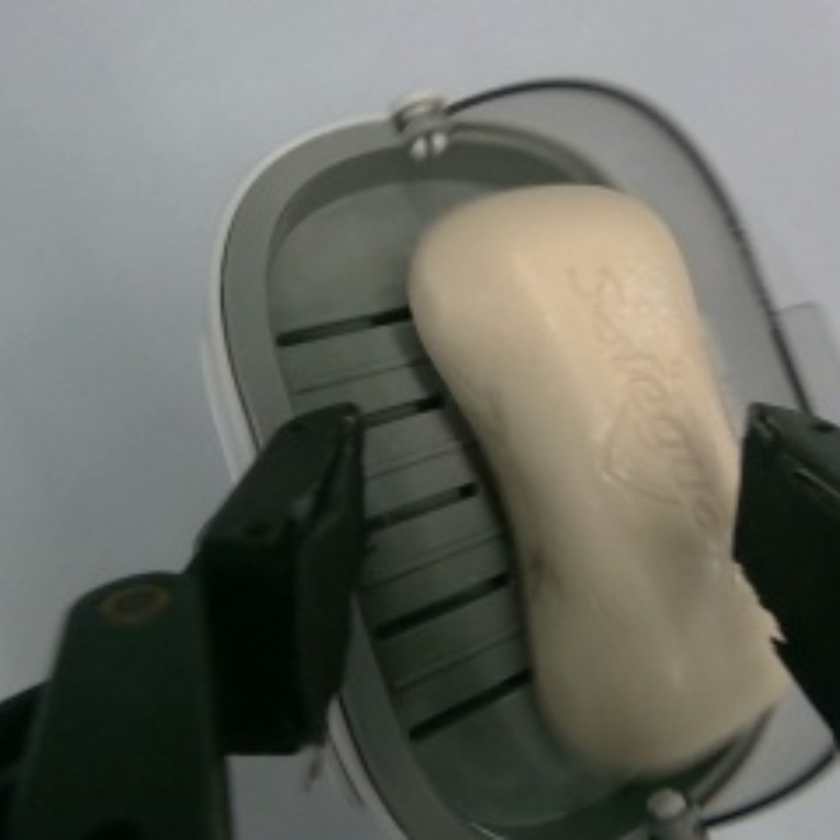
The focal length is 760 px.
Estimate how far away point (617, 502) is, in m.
0.113
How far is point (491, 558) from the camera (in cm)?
11.3
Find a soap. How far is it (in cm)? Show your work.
Pixel: (547, 285)
Edge pixels: (516, 192), (700, 758)
Apparent span = √((700 - 516)² + (758 - 192)²) = 595 px
True span ≈ 9.1 cm
Depth = focal length · true span / apparent span = 760 · 9.1 / 595 = 11.6 cm
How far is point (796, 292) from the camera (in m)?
0.188
